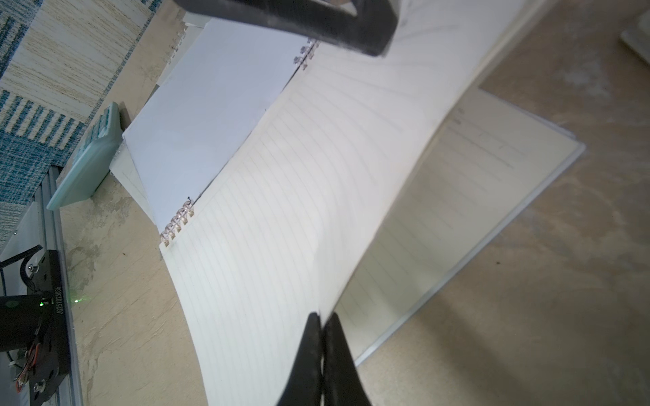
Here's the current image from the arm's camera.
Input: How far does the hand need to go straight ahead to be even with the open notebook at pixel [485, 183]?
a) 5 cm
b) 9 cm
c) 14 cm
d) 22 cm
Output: a
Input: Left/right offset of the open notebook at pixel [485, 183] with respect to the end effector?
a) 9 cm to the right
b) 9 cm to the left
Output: a
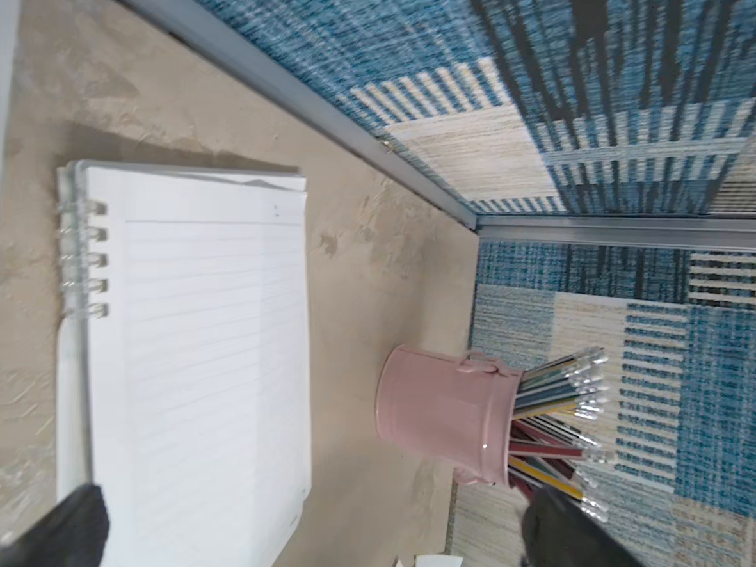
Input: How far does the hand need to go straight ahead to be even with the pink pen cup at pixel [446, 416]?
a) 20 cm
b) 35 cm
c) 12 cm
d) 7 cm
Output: a
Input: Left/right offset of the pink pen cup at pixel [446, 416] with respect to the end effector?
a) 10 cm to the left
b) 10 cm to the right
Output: b
